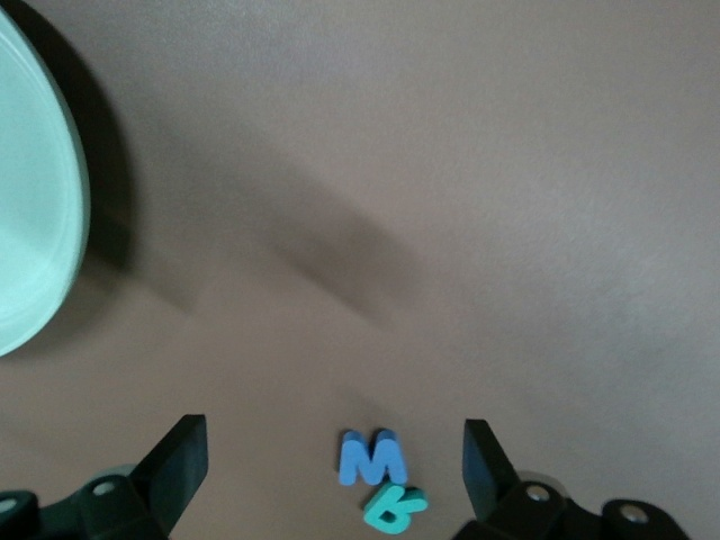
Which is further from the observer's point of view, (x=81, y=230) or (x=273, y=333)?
(x=273, y=333)

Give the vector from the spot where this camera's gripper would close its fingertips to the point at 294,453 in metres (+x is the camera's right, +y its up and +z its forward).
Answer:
(-0.030, -0.043, 0.091)

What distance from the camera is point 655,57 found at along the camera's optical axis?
7.20 inches

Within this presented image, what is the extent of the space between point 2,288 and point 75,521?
0.19m

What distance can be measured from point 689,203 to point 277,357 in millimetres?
215

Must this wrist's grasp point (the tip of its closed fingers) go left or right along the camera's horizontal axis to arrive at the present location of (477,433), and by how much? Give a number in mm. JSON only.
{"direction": "right", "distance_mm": 46}

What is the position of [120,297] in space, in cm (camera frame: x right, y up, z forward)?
(-12.9, -1.2, 23.1)

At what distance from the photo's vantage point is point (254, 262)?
0.726 feet

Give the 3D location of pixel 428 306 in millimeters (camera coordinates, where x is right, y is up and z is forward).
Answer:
(33, -16, 223)

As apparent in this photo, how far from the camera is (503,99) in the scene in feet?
0.63

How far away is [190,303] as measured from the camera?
23.0cm

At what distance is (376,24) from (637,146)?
12.8cm

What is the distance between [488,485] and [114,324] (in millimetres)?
209

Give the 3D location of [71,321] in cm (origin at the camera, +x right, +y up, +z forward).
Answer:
(-16.0, -2.5, 23.7)

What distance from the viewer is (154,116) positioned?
0.20 metres

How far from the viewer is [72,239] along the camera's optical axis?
198mm

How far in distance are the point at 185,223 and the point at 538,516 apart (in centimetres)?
19.3

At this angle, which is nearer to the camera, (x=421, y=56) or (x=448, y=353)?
(x=421, y=56)

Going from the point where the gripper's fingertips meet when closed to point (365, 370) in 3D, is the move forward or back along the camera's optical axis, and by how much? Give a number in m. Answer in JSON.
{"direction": "forward", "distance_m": 0.072}

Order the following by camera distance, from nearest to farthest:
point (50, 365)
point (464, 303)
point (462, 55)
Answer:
1. point (462, 55)
2. point (464, 303)
3. point (50, 365)

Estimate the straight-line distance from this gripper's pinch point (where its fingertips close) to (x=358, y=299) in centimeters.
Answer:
7.8

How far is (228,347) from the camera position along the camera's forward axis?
0.24 m

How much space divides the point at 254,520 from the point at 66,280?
0.594ft

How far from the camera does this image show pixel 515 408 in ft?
0.78

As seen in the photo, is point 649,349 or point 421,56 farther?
point 649,349

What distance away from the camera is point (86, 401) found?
25.2 cm

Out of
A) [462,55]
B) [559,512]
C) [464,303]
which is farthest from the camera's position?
[464,303]
